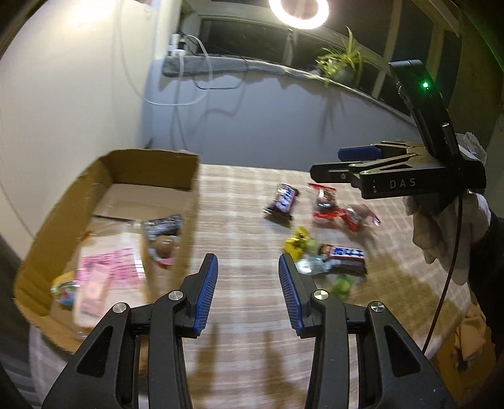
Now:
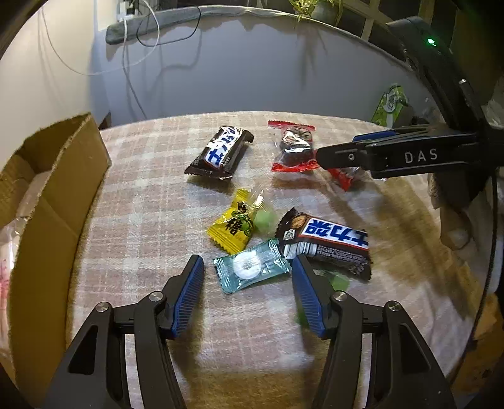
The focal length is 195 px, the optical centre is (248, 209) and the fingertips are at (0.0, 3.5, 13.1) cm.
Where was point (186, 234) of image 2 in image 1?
[268, 248]
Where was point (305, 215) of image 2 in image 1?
[329, 245]
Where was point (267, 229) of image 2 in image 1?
[313, 249]
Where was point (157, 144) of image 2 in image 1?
[235, 187]
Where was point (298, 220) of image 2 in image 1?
[326, 248]
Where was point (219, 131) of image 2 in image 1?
[279, 187]
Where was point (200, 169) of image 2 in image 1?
[273, 211]
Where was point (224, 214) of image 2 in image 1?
[290, 239]
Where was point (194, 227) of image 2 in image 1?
[273, 245]
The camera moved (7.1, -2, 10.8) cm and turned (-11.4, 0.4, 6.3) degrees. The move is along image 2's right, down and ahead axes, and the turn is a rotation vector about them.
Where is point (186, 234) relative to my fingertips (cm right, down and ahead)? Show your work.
Same point in image 1: (268, 248)
Lens distortion: small
Corrected for the turn = (268, 248) rotated by (11.4, -0.4, -6.3) degrees = (268, 206)
Parallax in x = 268 - 186 = 82 px
Pixels from centre = 268 - 248 = 20 px
Depth = (focal length * move right - pixels from centre * move ahead) / parallax = (195 * 7.1 - 20 * 10.8) / 82 = (1384.5 - 216) / 82 = 1168.5 / 82 = 14.2 cm
Right of the camera: about -4.7 cm
Down from the camera: about 1.9 cm
From the fingertips = (right, down, depth) - fingertips = (-4.7, 1.9, 14.2) - (0.0, 3.5, 13.1) = (-4.7, -1.6, 1.1) cm
Between the fingers? maybe
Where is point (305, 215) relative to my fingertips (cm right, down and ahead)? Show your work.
Same point in image 1: (329, 245)
Lens distortion: too large to triangulate
Estimated depth: about 13.8 cm
Right of the camera: about 4.2 cm
Down from the camera: about 0.5 cm
From the fingertips = (right, down, depth) - fingertips = (4.2, 0.5, 13.8) - (0.0, 3.5, 13.1) = (4.2, -3.0, 0.7) cm
Between the fingers? no
